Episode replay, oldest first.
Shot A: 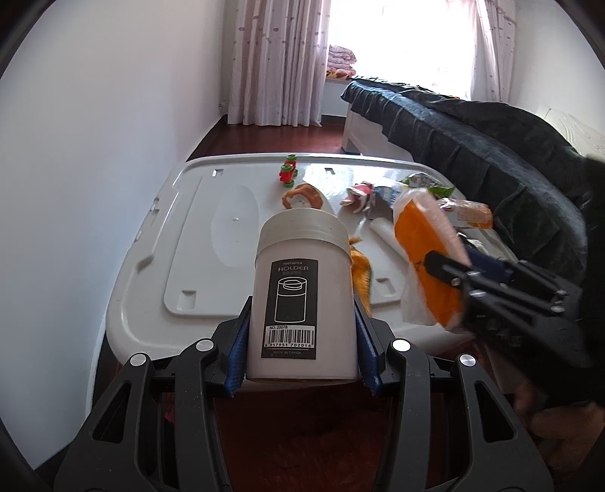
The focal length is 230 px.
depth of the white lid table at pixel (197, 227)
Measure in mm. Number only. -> 303
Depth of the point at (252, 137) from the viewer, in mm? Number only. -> 1583
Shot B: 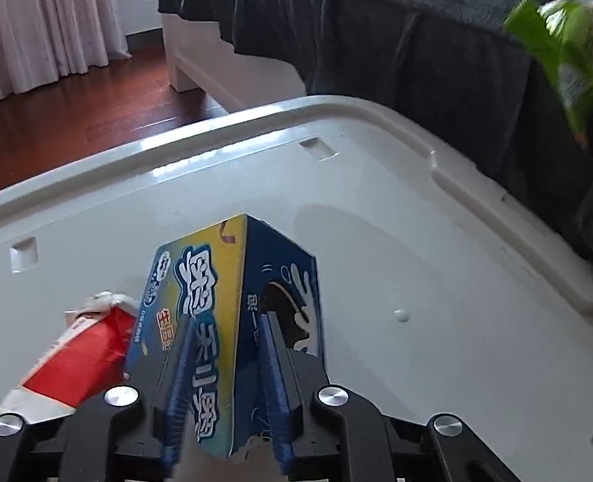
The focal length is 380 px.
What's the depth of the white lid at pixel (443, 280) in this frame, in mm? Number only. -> 204
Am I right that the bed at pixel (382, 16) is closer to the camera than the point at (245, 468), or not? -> No.
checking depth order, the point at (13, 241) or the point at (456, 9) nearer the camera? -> point at (13, 241)
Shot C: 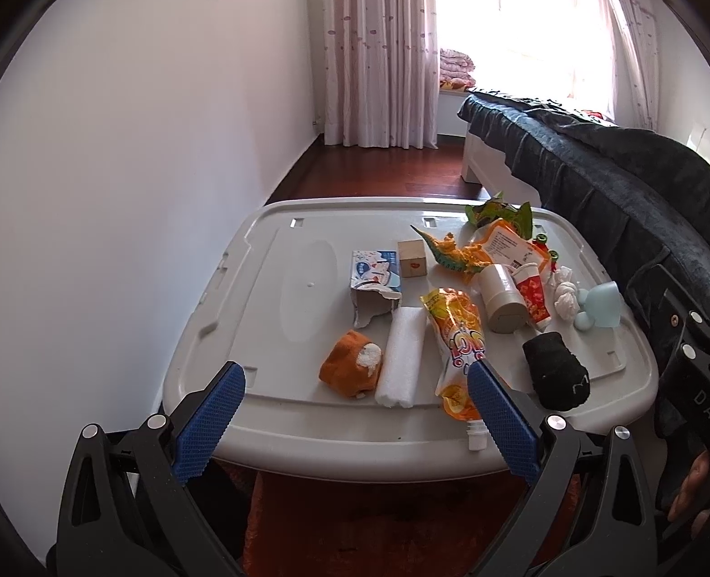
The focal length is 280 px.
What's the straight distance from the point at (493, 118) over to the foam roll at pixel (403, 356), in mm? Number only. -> 953
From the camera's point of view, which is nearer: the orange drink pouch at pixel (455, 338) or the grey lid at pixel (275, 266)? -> orange drink pouch
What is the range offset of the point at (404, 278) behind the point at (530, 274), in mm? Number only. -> 73
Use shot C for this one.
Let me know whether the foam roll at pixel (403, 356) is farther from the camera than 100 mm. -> Yes.
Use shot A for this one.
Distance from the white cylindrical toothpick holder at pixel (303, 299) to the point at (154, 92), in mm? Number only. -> 945
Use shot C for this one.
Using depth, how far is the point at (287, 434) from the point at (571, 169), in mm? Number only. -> 690
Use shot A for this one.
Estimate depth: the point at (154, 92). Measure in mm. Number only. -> 581
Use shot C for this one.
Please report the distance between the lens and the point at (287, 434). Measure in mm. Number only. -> 216
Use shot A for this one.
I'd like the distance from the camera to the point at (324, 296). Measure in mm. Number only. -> 88
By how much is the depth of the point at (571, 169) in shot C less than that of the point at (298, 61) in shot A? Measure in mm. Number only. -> 985
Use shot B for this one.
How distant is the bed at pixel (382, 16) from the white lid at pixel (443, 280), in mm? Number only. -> 261
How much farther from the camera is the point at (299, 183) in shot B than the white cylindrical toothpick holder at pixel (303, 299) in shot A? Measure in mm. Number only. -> 169
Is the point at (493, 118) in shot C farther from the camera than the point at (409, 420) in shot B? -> Yes.
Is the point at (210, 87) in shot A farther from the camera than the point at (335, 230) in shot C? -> Yes.
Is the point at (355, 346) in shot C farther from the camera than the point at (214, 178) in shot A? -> No.
